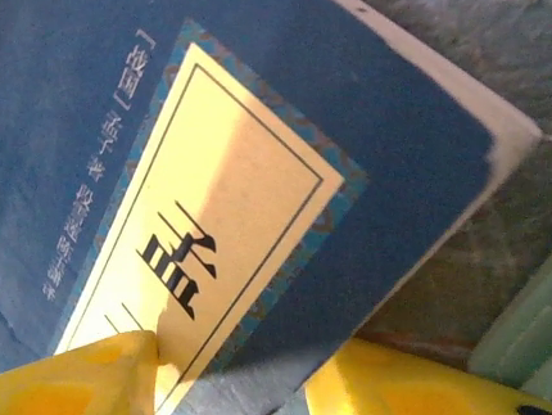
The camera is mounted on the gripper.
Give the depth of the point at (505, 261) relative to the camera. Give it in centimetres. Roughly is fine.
I'd estimate 7 cm.
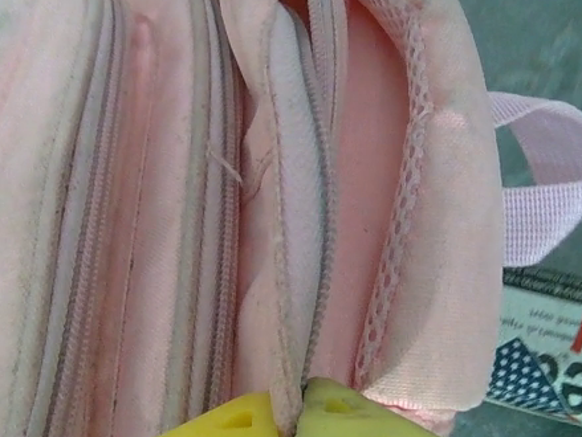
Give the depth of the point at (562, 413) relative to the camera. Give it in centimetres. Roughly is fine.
I'd estimate 20 cm.
